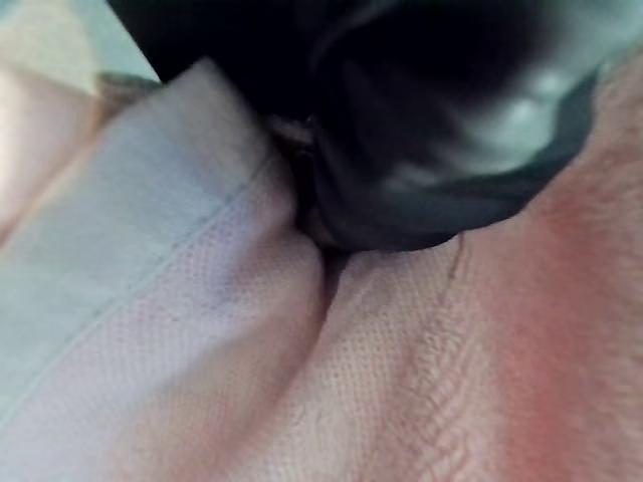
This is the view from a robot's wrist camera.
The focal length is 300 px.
What is the distance between the camera and the surface at <52, 53>?
It's roughly 13.2cm from the lens.

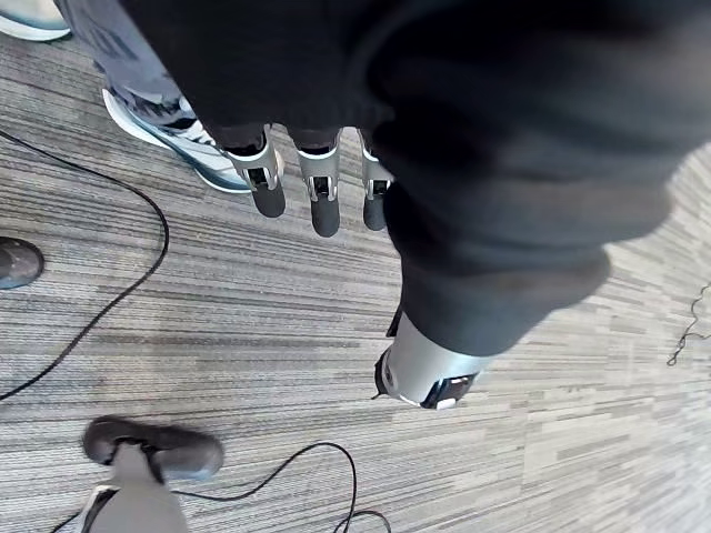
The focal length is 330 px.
What is the distance between the camera and the surface at <271, 514>?
It's roughly 64.9cm from the lens.

